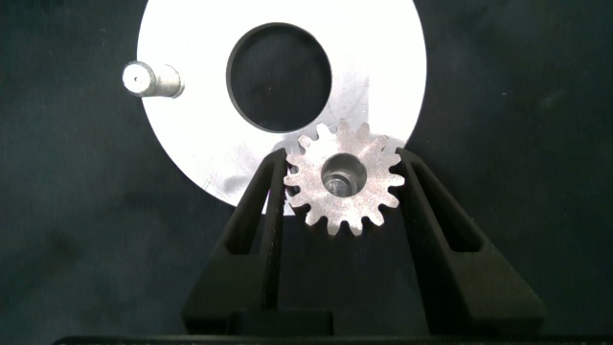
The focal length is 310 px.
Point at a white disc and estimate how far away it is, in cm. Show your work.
Pixel: (367, 32)
Edge pixels: (144, 102), (421, 102)
Size in pixels = 421 - 144 = 277 px
Physical size ≈ 13.5 cm
Distance from the camera = focal length × physical size / size in pixels = 310 × 13.5 / 277 = 15.1 cm
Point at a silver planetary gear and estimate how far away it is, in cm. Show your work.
Pixel: (343, 178)
Edge pixels: (342, 222), (346, 121)
Size in pixels = √((346 - 342)² + (222 - 121)²) = 101 px
Physical size ≈ 3.5 cm
Distance from the camera = focal length × physical size / size in pixels = 310 × 3.5 / 101 = 10.7 cm
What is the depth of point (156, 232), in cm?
18.0
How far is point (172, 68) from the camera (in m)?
0.143
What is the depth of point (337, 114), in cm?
15.0
